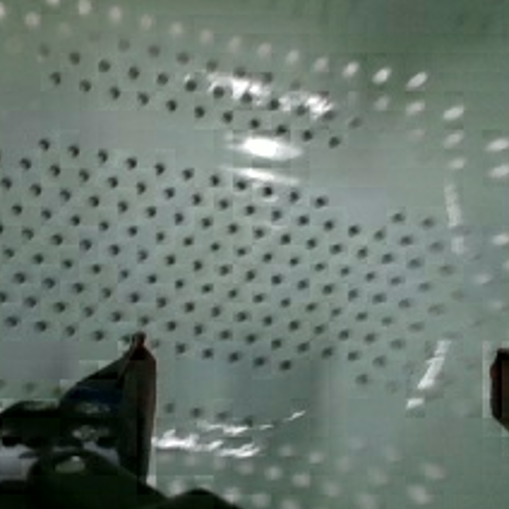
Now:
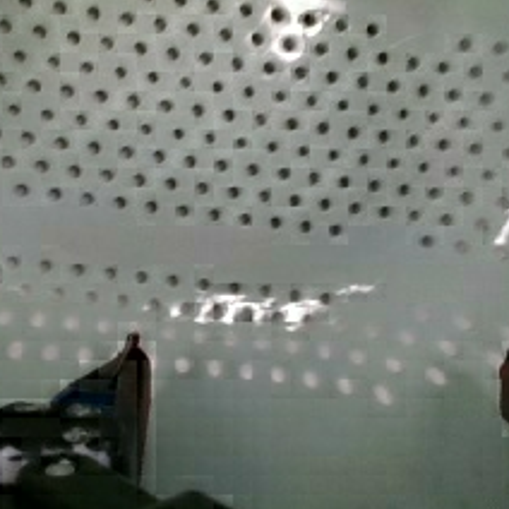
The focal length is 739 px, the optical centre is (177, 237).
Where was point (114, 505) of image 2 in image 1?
on the gripper
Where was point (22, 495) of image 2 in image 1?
on the gripper
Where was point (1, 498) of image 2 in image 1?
on the gripper
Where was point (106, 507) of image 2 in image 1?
on the gripper
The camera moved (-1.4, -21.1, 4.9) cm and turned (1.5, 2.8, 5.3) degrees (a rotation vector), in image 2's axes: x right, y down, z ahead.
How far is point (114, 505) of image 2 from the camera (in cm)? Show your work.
Match in image 1: it moves with the camera, so can't triangulate
Depth ≈ 9.4 cm
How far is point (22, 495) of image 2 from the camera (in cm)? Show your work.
Match in image 1: it moves with the camera, so can't triangulate
Depth ≈ 10.3 cm
